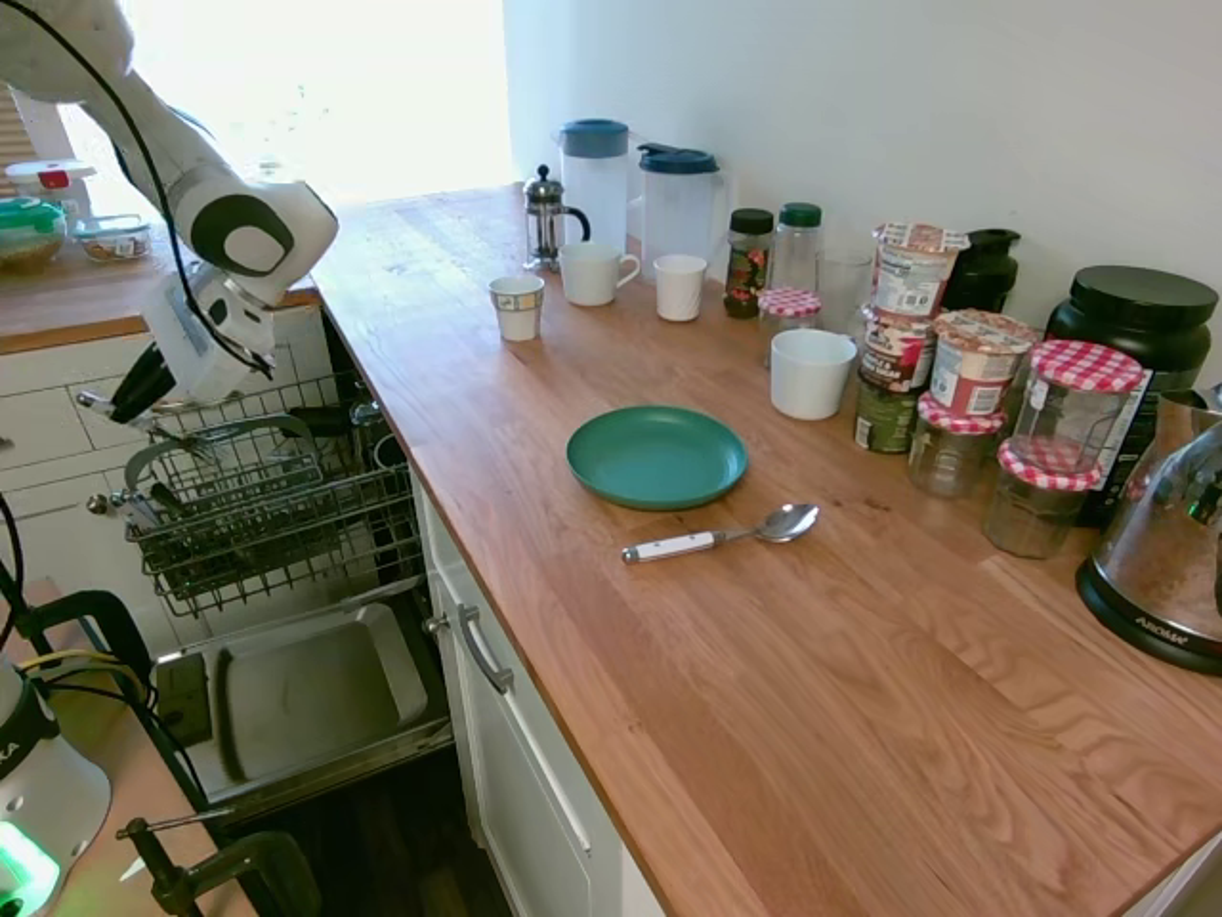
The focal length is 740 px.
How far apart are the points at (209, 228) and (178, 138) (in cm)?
10.9
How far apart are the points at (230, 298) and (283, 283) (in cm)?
6.0
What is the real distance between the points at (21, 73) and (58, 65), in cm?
2.6
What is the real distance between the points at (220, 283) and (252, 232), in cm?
9.7
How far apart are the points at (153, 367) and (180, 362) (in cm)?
5.8
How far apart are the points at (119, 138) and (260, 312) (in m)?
0.207
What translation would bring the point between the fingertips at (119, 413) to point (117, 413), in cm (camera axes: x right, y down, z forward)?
0.6, 0.1, -1.3
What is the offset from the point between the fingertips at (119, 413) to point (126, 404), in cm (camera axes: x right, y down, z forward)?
2.0, -1.0, -1.7
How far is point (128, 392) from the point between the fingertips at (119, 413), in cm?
3.4
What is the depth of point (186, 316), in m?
0.852
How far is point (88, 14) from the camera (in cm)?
52.6
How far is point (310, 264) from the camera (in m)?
0.854
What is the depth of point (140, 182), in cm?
75.1
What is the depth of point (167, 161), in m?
0.734
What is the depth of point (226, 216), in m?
0.726
